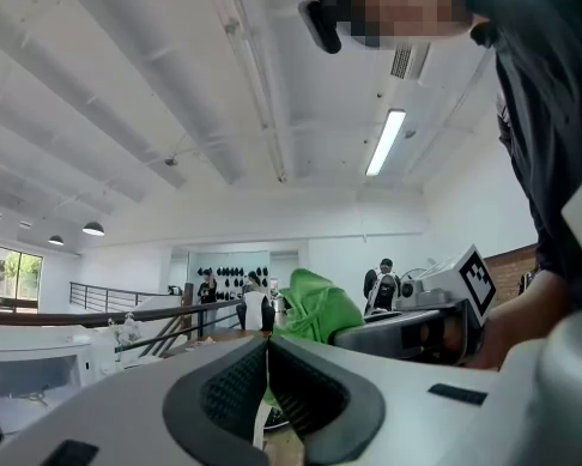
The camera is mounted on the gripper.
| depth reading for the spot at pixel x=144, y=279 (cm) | 346 |
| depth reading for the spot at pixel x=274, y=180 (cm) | 379 |
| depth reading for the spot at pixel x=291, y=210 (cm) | 362 |
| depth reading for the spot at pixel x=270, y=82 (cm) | 179 |
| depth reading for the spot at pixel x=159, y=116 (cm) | 206 |
